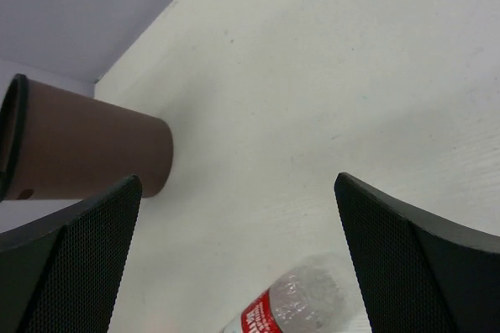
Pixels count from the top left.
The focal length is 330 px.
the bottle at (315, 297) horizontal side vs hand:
right
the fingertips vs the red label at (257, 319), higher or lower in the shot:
higher
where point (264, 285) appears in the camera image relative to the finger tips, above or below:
below
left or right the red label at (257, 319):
right
